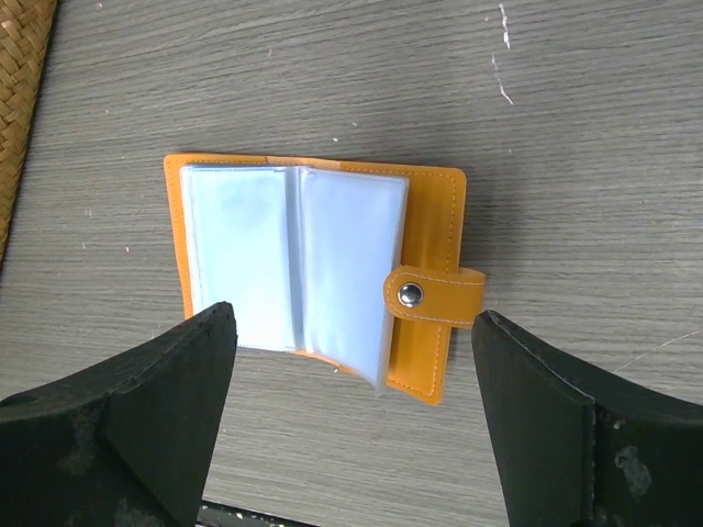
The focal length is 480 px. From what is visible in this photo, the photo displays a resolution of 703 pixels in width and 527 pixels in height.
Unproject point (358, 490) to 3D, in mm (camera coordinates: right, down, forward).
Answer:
(4, 130, 271)

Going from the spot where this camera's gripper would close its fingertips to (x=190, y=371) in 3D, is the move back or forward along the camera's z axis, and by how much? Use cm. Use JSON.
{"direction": "back", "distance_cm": 3.8}

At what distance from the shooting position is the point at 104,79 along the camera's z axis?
10.27 inches

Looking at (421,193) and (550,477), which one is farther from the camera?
(421,193)

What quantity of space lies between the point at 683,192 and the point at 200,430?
190 millimetres

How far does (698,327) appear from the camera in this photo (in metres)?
0.189

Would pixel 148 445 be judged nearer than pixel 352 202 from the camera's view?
Yes

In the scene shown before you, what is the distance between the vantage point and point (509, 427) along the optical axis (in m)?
0.113

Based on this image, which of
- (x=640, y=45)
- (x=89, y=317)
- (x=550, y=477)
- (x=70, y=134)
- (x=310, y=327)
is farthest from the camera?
(x=89, y=317)

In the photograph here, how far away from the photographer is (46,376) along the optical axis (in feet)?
1.128

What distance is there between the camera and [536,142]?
194mm

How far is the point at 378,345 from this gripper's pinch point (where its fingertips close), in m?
0.059

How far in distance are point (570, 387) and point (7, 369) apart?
0.408m

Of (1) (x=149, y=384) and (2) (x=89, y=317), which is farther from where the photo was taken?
(2) (x=89, y=317)

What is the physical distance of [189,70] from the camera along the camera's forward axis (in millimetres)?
241

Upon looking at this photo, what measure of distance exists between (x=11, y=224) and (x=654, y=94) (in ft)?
1.208

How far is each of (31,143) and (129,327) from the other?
126 millimetres

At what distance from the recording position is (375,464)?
0.263 metres

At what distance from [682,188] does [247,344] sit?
211 mm

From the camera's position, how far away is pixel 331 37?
0.698ft

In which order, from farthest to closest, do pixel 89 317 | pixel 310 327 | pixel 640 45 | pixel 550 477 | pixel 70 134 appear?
pixel 89 317 → pixel 70 134 → pixel 310 327 → pixel 640 45 → pixel 550 477

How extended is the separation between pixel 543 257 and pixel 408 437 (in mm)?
119

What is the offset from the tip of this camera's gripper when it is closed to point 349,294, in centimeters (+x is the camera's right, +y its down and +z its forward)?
(-0.1, -0.3, 6.5)

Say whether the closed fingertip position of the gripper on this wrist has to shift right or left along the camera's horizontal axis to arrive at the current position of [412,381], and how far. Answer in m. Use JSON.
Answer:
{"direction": "right", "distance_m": 0.027}

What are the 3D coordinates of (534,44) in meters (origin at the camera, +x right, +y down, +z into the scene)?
(0.072, -0.087, 0.185)

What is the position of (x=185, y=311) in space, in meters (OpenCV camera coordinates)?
(-0.096, 0.028, 0.277)

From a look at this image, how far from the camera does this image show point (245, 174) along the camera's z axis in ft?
0.762
